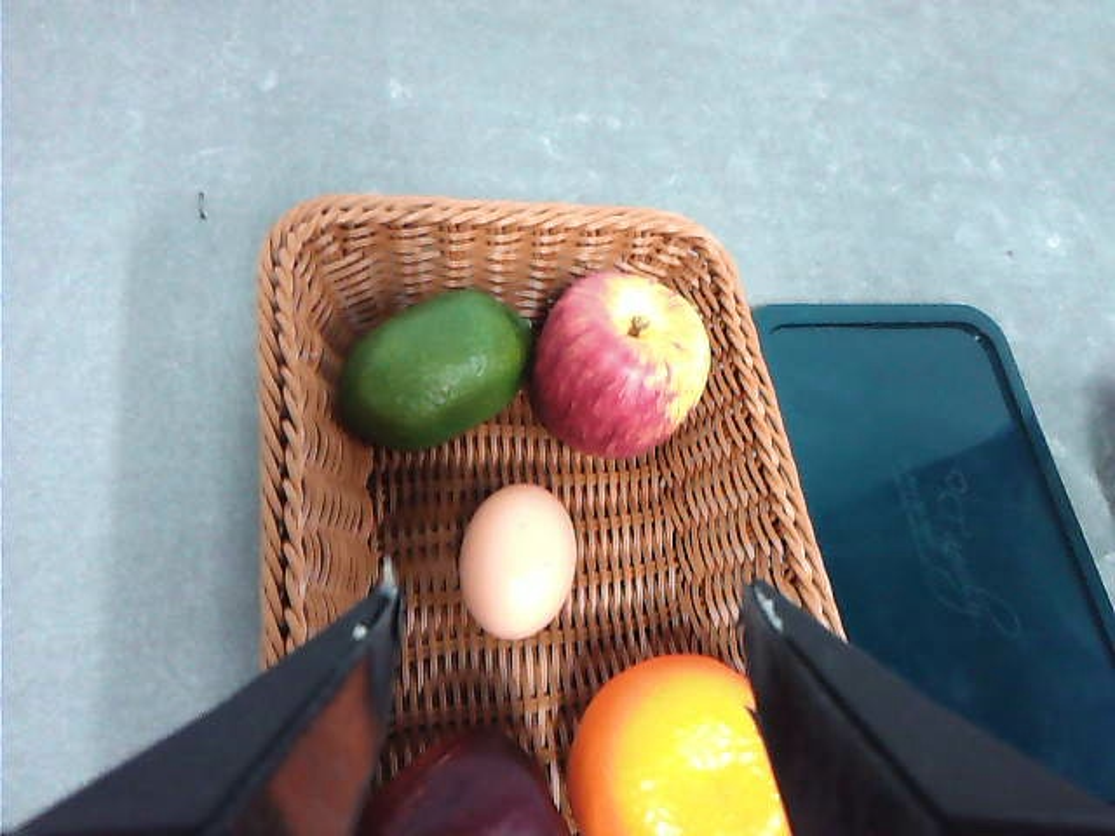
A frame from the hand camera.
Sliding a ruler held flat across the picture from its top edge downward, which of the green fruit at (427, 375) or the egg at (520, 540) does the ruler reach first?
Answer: the green fruit
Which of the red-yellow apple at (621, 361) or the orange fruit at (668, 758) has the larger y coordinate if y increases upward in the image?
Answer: the red-yellow apple
